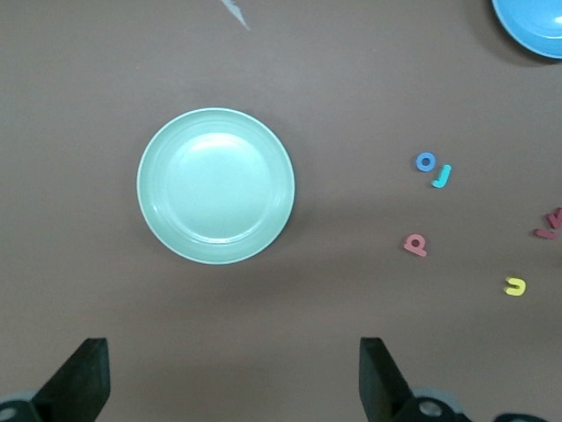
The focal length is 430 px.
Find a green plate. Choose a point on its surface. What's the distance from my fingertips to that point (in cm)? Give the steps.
Where the fingertips would meet: pixel (235, 347), depth ~ 16.4 cm
Green plate: pixel (217, 186), depth ~ 55.3 cm
Forward = object depth - fingertip depth = 55.3 - 16.4 = 38.9 cm
Right of the fingertips ~ -4.7 cm
Down from the fingertips ~ -6.2 cm
Total distance = sqrt(forward**2 + right**2 + down**2) = sqrt(38.9**2 + (-4.7)**2 + (-6.2)**2) = 39.7 cm
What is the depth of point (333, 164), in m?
0.556
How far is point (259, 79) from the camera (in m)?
0.544
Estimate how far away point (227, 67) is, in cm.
54.2
